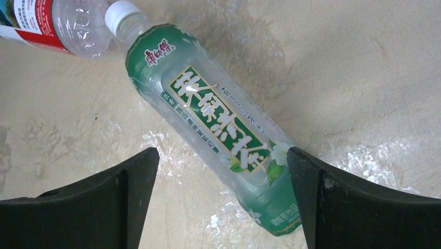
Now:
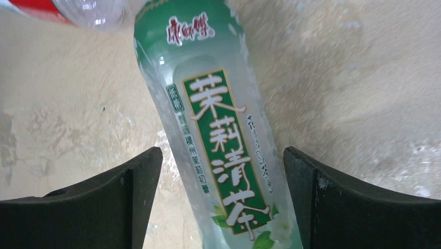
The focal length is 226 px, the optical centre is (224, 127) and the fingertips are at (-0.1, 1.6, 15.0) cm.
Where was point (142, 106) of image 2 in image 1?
[129, 114]
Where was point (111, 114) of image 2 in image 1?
[102, 123]
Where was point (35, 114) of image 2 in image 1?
[30, 125]
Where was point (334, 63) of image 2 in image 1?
[269, 79]
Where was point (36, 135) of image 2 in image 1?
[31, 144]
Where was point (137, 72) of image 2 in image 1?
[126, 89]
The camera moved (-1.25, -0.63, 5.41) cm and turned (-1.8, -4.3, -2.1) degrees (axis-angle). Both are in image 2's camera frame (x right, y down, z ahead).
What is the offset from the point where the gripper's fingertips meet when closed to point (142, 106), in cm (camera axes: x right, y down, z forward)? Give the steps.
Same point in image 1: (129, 114)
Lens distortion: small
Without the rotation = (129, 114) rotated by (1.8, 4.3, 2.1) degrees = (149, 104)
Parallax in x = 149 - 142 = 7 px, too small to triangulate
Depth ~ 20.0 cm
Right of the camera = (x - centre x) * depth / focal length = (142 - 224) * 20.0 / 226 = -7.3 cm
Down from the camera = (y - centre y) * depth / focal length = (106 - 127) * 20.0 / 226 = -1.9 cm
From the fingertips = (right, down, depth) - fingertips = (-7.3, -1.9, 20.0) - (-0.1, 1.6, 15.0) = (-7.2, -3.5, 5.0) cm
If I closed now, would that point be between the fingertips? no
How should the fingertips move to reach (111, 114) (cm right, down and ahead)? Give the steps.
Same point in image 1: (102, 123)
Lens distortion: small
Without the rotation = (102, 123) rotated by (1.8, 4.3, 2.1) degrees = (123, 112)
Parallax in x = 123 - 111 = 12 px
Pixels from centre = 123 - 224 = -101 px
Depth = (focal length * move right - pixels from centre * move ahead) / parallax = (226 * (-1.25) - (-101) * 5.41) / 12 = (-282.5 - (-546.41)) / 12 = 263.91 / 12 = 22.0 cm
Right of the camera ~ -11.2 cm
Down from the camera ~ -1.2 cm
From the fingertips = (right, down, depth) - fingertips = (-11.2, -1.2, 22.0) - (-0.1, 1.6, 15.0) = (-11.1, -2.8, 7.0) cm
If I closed now, would that point be between the fingertips? no
